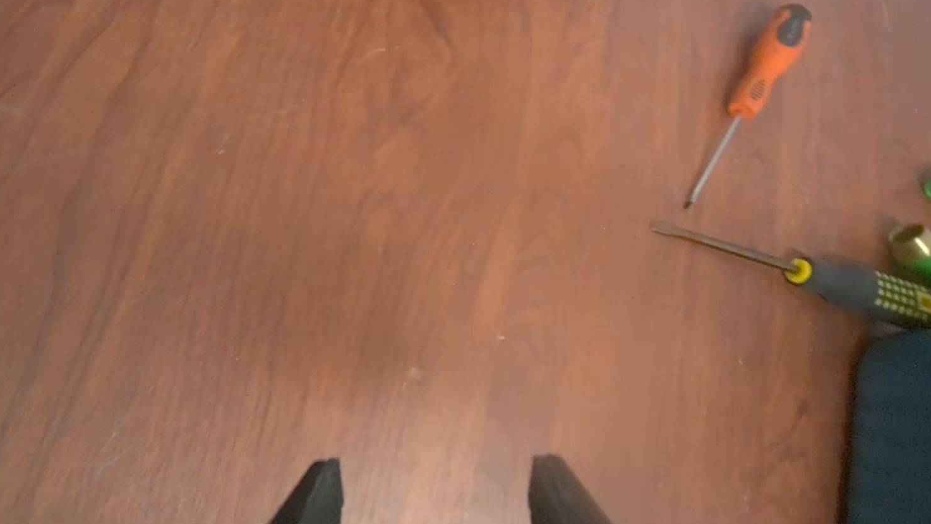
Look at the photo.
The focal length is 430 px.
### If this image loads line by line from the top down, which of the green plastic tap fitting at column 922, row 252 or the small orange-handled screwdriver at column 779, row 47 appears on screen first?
The small orange-handled screwdriver

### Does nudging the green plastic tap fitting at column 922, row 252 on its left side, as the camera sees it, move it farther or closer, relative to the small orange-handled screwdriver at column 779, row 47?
Farther

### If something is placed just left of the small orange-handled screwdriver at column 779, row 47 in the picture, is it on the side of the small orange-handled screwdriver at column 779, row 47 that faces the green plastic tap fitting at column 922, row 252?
No

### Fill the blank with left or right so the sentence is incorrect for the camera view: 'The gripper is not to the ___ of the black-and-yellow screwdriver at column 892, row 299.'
Left

